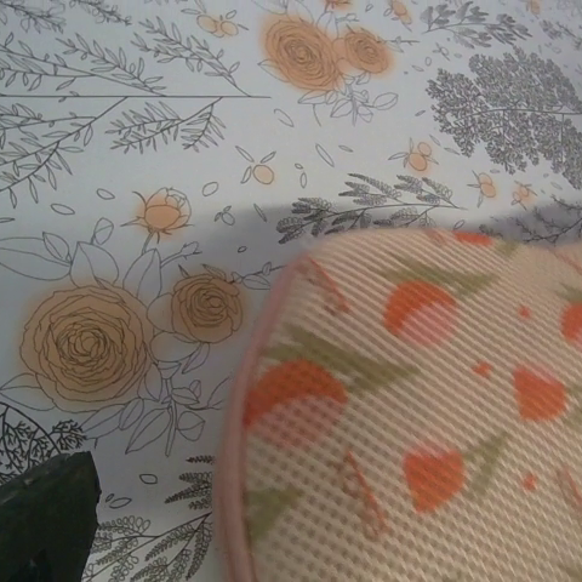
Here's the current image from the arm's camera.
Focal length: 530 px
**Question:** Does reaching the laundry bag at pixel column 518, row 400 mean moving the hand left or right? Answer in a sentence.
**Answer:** Relative to the end effector, the laundry bag at pixel column 518, row 400 falls on the right.

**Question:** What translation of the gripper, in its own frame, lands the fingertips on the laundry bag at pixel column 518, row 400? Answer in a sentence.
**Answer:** In the end effector's own frame, reaching the laundry bag at pixel column 518, row 400 takes a move of 0.057m right, 0.032m down and 0.066m forward.

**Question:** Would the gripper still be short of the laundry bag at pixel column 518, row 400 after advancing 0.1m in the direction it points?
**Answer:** no

